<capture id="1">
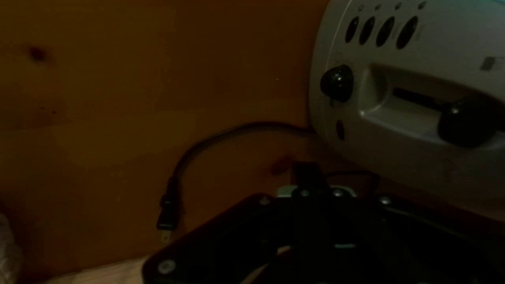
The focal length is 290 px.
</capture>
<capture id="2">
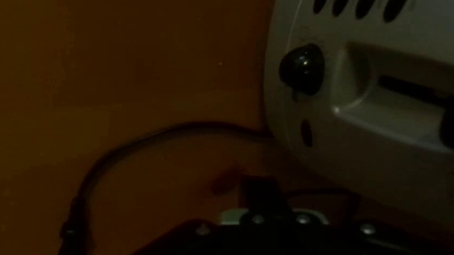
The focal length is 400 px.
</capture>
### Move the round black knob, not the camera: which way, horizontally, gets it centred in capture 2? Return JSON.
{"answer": "left"}

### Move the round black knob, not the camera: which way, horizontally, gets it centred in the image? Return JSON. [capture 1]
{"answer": "left"}

